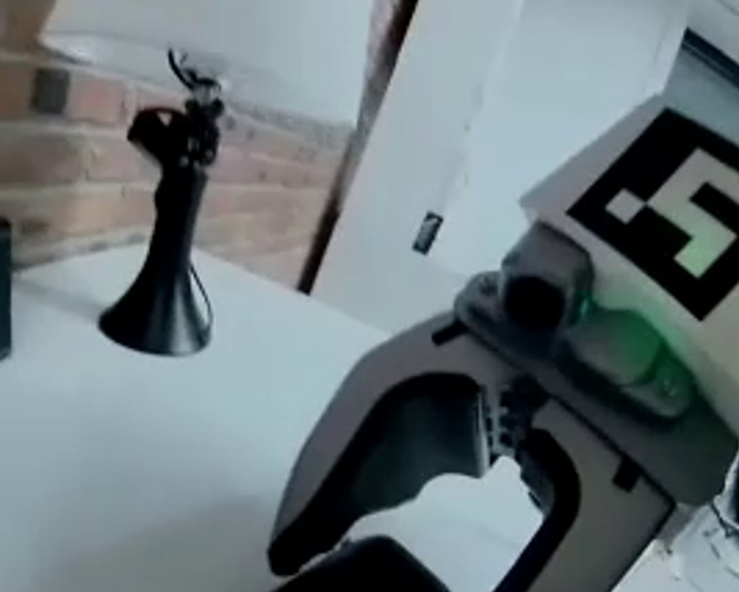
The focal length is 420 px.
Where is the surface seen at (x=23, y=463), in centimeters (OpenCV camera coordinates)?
(-17.1, 7.7, 15.1)

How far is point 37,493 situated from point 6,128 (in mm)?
318

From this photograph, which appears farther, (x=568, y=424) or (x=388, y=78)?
(x=388, y=78)

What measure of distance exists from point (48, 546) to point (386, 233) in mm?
1333

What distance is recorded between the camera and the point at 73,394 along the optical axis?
0.701 feet

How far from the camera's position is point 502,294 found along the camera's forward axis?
13.5 cm

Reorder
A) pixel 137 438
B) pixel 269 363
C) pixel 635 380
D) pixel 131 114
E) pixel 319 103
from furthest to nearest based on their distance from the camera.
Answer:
pixel 131 114
pixel 269 363
pixel 319 103
pixel 137 438
pixel 635 380

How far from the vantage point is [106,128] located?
1.310 ft

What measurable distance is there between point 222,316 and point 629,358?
35.9 centimetres

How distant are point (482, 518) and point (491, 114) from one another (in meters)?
1.41

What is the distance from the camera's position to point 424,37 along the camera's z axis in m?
1.26

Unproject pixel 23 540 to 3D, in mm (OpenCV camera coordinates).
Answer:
(-145, 99, 117)

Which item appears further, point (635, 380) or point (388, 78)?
point (388, 78)

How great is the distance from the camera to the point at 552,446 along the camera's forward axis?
0.12 m

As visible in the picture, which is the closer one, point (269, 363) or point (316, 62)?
point (316, 62)

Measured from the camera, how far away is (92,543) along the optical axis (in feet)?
0.44

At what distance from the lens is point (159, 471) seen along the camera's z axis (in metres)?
0.19

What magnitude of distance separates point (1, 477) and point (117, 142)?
1.318ft

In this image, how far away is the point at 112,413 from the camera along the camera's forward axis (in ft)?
0.70

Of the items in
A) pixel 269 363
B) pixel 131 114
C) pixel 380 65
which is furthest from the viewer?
pixel 380 65

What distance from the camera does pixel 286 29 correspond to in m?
0.21

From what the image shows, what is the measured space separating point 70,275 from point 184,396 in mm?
221

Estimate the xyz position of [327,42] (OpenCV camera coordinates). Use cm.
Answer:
(-1.7, -14.4, 23.4)
